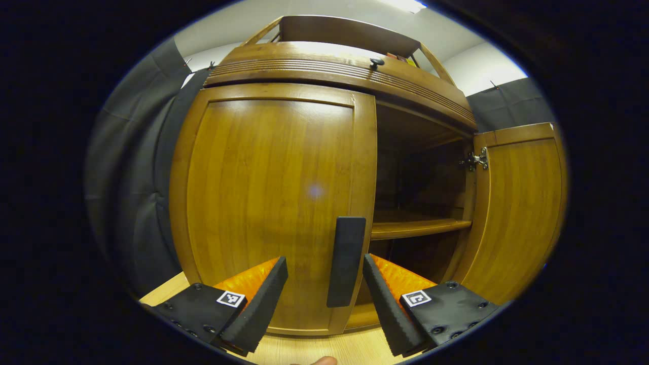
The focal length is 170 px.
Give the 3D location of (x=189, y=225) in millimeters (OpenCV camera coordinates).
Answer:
(-178, 61, 155)

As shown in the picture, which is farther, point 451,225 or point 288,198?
point 451,225

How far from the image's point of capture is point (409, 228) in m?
0.230

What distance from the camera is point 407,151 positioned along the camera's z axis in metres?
0.488

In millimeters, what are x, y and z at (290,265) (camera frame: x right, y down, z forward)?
(-42, 116, 179)

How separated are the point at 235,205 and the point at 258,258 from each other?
82 mm

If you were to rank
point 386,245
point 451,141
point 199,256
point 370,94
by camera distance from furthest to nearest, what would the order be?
point 386,245
point 451,141
point 370,94
point 199,256

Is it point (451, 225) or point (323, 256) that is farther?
point (451, 225)

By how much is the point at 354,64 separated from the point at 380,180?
17.51 inches

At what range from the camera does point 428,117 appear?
22.3 cm

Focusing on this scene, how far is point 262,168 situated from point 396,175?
0.518m

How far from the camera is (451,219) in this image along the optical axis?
0.282 metres

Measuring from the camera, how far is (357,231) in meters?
0.158

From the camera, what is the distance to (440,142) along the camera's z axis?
0.325 meters

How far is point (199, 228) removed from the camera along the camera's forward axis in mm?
158

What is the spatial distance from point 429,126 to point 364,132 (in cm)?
18.0

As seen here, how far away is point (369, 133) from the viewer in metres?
0.196

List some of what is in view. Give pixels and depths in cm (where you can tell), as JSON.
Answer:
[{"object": "small knob", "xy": [376, 62]}, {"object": "wooden shoe cabinet", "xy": [329, 71], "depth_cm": 18.5}, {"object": "black vertical handle", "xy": [346, 261], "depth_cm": 15.5}]
